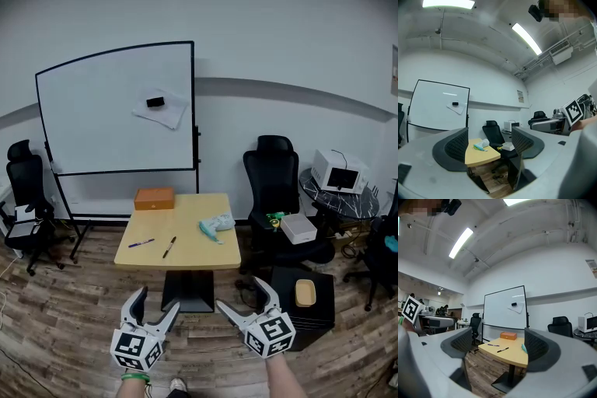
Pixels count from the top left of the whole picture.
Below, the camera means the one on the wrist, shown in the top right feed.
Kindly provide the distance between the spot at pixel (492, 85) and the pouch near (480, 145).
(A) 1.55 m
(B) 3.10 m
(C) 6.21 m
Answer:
(A)
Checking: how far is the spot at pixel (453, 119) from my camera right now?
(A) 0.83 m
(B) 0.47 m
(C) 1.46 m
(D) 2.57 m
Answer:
(A)
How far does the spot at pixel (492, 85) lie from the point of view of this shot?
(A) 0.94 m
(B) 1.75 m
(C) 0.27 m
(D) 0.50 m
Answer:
(B)
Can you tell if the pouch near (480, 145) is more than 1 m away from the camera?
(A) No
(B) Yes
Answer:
(A)
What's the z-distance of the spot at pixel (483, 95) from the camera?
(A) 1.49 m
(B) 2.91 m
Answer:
(A)
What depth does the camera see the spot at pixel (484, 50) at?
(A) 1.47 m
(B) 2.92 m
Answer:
(A)
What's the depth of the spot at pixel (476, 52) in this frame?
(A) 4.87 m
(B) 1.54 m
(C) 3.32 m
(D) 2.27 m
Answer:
(B)
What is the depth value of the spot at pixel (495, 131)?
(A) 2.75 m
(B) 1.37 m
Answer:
(B)
